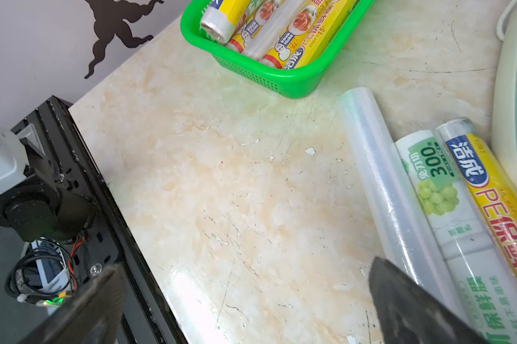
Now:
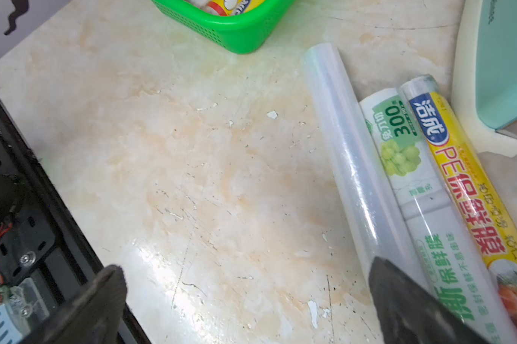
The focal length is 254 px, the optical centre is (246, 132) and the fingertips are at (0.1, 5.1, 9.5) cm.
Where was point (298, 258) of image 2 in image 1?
[336, 291]
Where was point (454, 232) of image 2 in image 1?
[498, 275]
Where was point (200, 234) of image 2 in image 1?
[242, 260]
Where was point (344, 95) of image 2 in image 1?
[380, 135]
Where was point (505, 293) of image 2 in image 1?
out of view
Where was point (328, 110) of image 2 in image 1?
[363, 149]
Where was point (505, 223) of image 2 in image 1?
out of view
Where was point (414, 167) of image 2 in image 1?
[452, 207]
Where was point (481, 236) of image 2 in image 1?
out of view
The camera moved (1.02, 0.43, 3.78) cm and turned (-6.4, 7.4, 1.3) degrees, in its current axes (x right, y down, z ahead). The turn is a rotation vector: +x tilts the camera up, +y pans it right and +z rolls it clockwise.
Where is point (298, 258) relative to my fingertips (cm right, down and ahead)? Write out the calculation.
Match in image 1: (336, 291)
Lens distortion: small, but non-square pixels can throw off triangulation
Depth by eye ~ 26.6 cm
Right of the camera ~ 5.5 cm
Down from the camera ~ 12.4 cm
Offset = (right, down, depth) - fingertips = (5.5, 12.4, 26.6) - (0.1, 5.1, 9.5) = (5.4, 7.3, 17.1) cm
If I closed now, would that point be between the fingertips? no
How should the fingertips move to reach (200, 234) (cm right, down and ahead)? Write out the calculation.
Match in image 1: (242, 260)
Lens distortion: small, but non-square pixels can throw off triangulation
Depth by eye ~ 28.9 cm
Right of the camera ~ -5.3 cm
Down from the camera ~ 10.9 cm
Offset = (right, down, depth) - fingertips = (-5.3, 10.9, 28.9) - (0.1, 5.1, 9.5) = (-5.4, 5.8, 19.4) cm
If I closed now, would that point be between the fingertips? no
